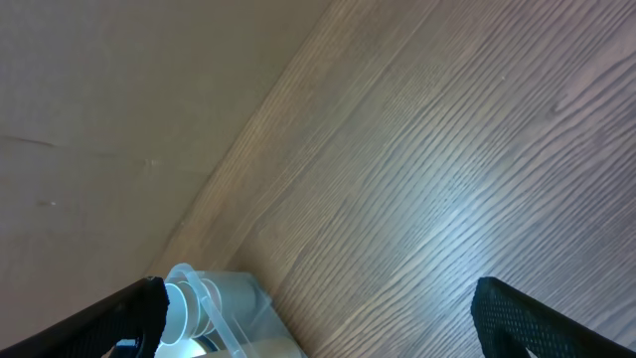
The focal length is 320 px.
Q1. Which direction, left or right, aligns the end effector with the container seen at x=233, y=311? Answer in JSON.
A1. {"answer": "left"}

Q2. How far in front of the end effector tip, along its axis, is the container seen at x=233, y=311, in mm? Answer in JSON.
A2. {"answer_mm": 265}

